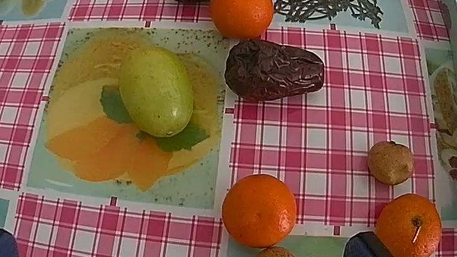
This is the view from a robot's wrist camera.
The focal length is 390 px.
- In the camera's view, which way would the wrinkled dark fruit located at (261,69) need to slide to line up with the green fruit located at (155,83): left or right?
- left
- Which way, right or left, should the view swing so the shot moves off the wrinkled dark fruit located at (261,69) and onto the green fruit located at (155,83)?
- left
